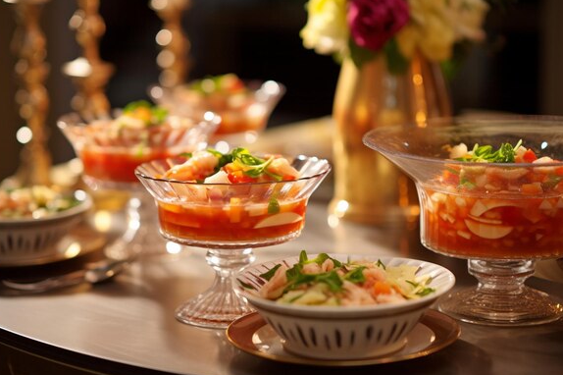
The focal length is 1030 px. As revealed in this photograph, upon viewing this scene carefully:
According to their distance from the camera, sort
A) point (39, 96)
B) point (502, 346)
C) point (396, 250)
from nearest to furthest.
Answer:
point (502, 346) < point (396, 250) < point (39, 96)

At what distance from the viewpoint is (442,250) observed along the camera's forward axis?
6.01 ft

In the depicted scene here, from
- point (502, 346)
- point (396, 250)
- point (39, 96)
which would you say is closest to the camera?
point (502, 346)

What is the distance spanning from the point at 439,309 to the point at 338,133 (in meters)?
0.86

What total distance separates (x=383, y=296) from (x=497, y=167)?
340 mm

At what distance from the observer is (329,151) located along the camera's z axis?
10.4ft

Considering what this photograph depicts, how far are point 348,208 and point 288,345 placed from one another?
1.07 meters

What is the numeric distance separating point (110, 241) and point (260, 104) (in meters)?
0.79

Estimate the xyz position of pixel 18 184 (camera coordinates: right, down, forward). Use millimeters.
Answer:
(-757, -10, 2950)

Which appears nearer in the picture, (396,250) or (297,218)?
(297,218)

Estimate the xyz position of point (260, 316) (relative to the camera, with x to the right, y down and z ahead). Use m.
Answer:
(-0.04, 0.22, 1.72)

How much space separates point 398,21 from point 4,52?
3759 mm

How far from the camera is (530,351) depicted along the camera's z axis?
1.63m

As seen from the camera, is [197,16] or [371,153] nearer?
[371,153]

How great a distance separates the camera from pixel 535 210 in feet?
5.71

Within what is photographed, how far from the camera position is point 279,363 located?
5.18 feet

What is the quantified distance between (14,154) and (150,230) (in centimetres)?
365

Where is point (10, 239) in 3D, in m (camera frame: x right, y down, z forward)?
(-0.58, 0.11, 2.20)

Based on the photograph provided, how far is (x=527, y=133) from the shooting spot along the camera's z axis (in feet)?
6.70

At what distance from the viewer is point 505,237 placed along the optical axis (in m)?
1.76

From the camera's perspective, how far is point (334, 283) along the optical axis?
1.52 metres

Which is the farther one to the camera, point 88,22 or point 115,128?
point 88,22

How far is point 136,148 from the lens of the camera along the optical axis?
7.67 ft
